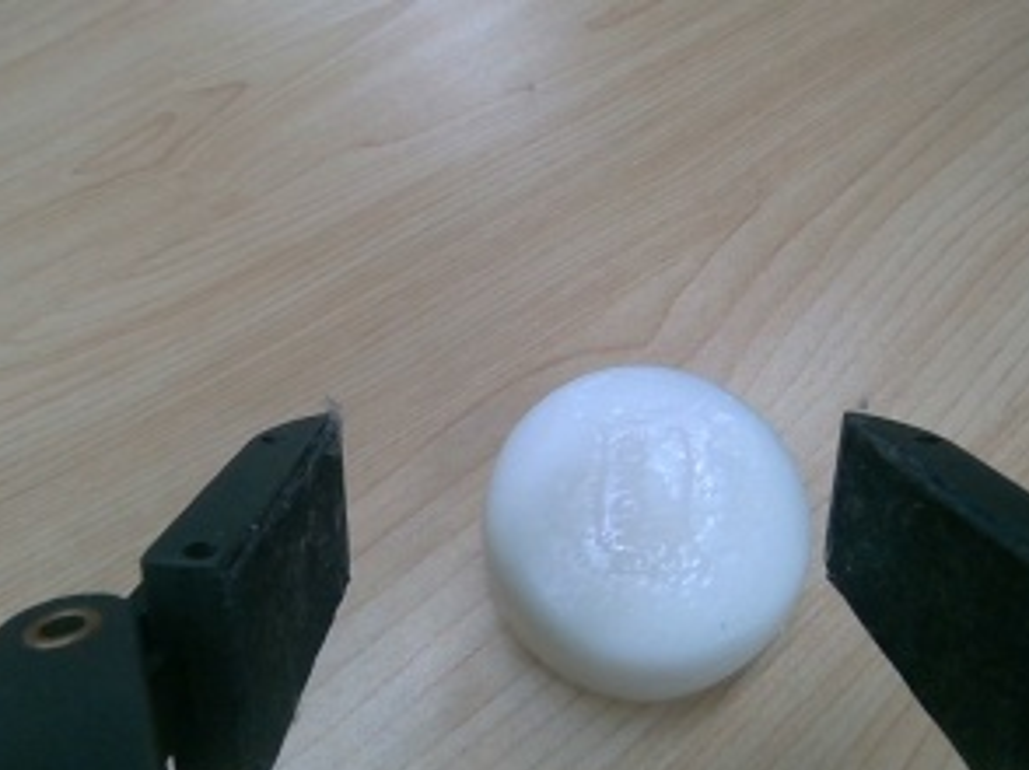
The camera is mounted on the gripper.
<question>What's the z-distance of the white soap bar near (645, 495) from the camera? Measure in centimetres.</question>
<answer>14.4cm.</answer>
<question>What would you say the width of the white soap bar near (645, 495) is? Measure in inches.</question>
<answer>2.4in.</answer>
